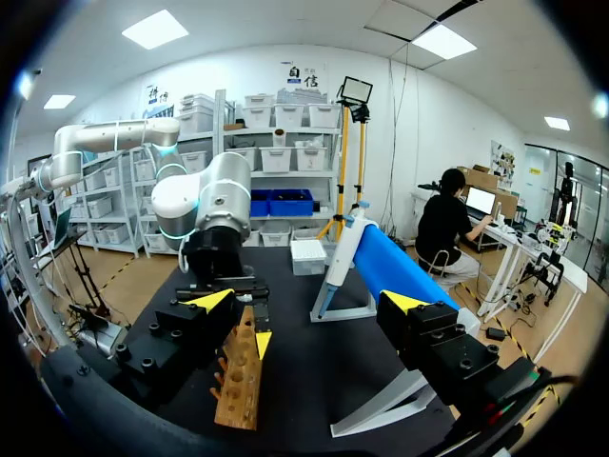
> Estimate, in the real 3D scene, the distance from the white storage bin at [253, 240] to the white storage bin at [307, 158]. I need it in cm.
100.8 cm
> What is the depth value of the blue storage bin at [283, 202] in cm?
185.0 cm
